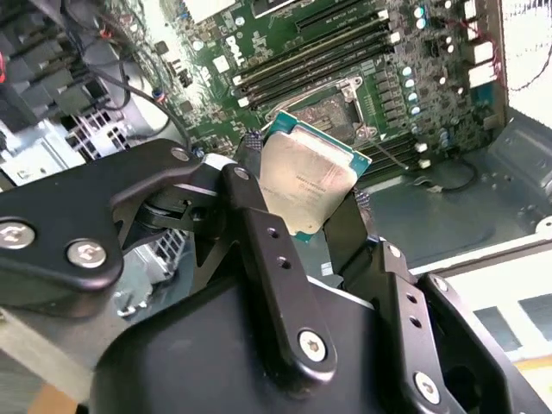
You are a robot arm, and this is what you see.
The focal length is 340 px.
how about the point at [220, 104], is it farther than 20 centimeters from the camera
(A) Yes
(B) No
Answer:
A
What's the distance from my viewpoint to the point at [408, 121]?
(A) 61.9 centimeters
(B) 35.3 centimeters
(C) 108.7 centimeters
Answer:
B
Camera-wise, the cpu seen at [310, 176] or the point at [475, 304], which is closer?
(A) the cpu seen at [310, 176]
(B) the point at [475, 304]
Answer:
A
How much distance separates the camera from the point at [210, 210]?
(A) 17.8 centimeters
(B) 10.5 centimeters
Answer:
B
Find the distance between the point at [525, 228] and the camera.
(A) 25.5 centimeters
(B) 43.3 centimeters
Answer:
A
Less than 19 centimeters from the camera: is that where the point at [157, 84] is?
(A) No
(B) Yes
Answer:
A
